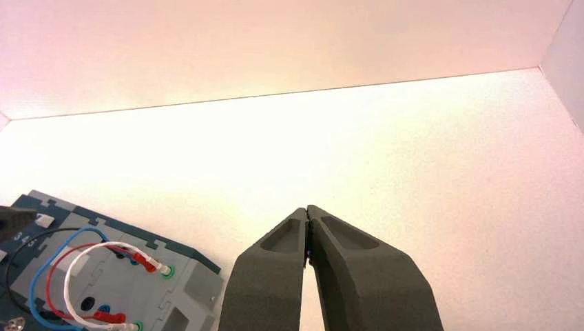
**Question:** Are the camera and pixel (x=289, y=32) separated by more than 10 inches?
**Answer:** Yes.

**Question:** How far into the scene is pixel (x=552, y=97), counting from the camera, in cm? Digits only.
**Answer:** 44

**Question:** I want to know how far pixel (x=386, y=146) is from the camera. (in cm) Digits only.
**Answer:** 45

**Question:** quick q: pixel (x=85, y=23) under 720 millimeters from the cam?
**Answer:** Yes.

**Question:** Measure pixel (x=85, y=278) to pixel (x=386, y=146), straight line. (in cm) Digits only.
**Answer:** 42

